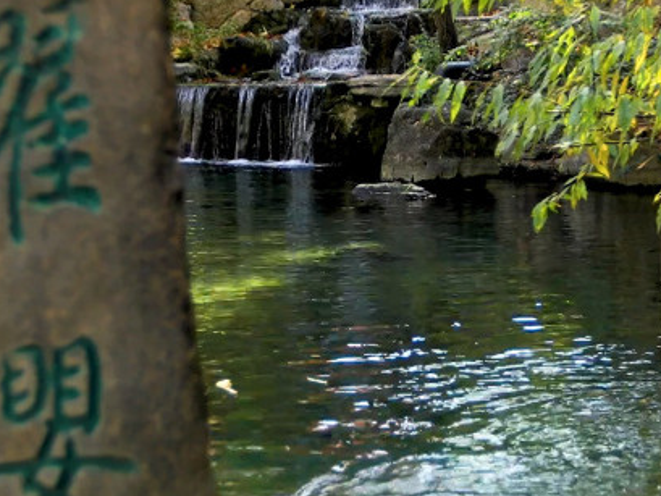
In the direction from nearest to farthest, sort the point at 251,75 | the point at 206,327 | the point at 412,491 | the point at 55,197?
1. the point at 55,197
2. the point at 412,491
3. the point at 206,327
4. the point at 251,75

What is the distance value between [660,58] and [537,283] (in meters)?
5.34

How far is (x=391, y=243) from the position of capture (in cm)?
1161

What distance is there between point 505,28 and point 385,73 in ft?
35.3

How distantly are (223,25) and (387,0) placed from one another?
352 centimetres

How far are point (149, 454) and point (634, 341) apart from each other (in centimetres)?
546

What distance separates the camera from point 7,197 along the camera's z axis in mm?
2265

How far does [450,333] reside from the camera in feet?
25.1

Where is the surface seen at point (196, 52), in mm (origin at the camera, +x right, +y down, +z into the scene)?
(-2661, -3887, 24365)

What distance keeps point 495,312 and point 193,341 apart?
606 centimetres

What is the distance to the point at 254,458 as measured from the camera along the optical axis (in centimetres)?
535

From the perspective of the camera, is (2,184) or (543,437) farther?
(543,437)

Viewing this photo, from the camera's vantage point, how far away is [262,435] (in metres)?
5.68

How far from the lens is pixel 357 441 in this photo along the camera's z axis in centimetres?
555

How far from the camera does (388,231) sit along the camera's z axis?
40.7ft

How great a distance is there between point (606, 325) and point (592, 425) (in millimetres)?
2143

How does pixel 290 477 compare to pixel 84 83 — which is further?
pixel 290 477

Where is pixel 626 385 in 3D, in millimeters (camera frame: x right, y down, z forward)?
(1555, 723, 6350)

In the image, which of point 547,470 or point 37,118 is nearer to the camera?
point 37,118

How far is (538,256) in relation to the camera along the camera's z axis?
1050 centimetres

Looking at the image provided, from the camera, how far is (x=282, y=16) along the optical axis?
25663mm

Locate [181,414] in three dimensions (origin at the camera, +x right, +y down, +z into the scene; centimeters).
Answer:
(-28, 31, 233)

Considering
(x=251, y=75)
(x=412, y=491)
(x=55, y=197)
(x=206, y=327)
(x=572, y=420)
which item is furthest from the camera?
(x=251, y=75)
